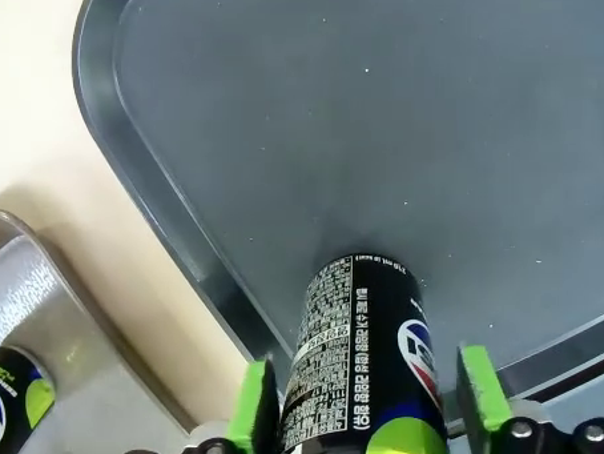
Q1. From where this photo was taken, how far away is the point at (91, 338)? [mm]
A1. Approximately 243 mm.

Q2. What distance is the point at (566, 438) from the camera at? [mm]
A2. Approximately 87 mm.

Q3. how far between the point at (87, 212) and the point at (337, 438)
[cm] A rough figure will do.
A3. Approximately 17 cm.

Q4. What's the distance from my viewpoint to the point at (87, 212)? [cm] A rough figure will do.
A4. Approximately 22 cm.

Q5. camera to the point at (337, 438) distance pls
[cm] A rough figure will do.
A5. Approximately 10 cm.

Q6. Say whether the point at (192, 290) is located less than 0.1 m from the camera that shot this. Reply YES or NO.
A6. NO.

